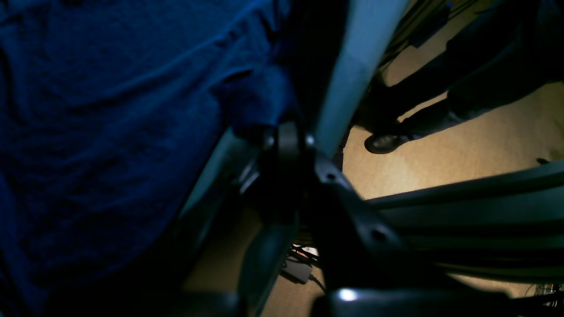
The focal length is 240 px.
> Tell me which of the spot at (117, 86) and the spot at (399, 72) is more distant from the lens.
The spot at (399, 72) is more distant.
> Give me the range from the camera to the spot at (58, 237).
Close to 19.1 cm.
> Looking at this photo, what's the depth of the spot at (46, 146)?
About 20.6 cm from the camera.
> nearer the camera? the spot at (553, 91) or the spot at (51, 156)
the spot at (51, 156)
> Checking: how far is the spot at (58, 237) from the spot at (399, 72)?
About 155.3 cm apart.
